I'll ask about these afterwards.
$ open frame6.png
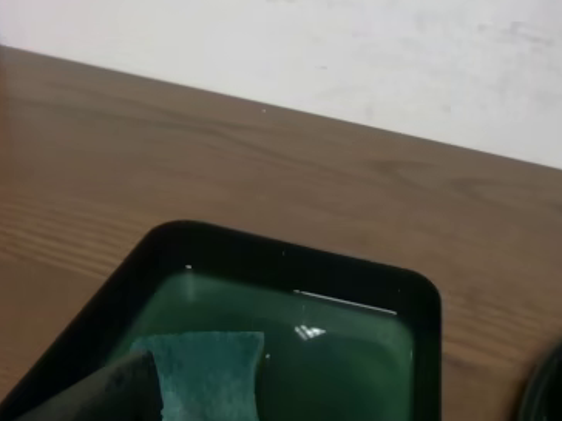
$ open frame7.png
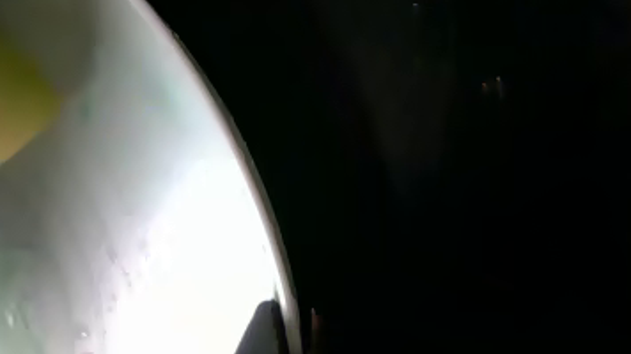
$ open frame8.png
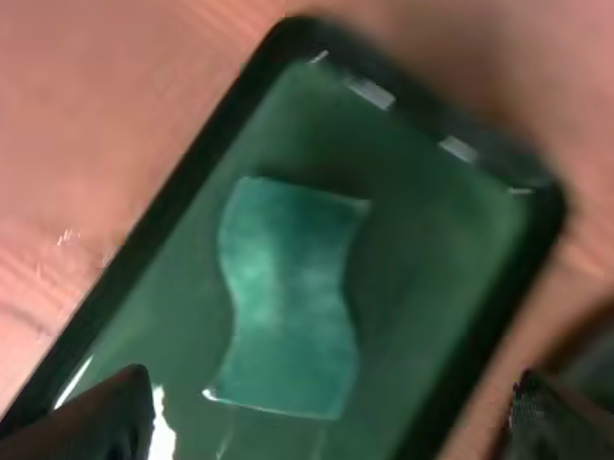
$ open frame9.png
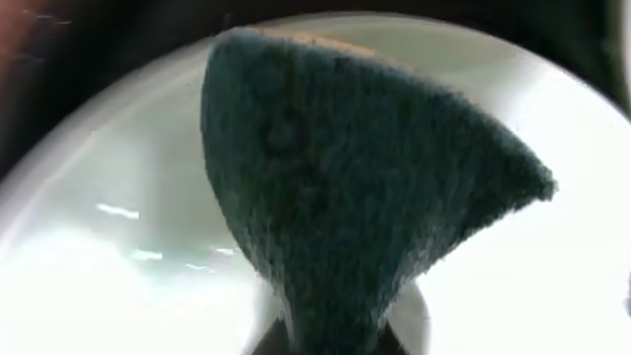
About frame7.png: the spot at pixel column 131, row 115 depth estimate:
10cm
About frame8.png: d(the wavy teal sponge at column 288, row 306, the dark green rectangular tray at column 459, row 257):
10cm
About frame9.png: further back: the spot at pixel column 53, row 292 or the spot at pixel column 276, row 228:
the spot at pixel column 53, row 292
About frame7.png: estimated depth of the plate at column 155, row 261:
11cm
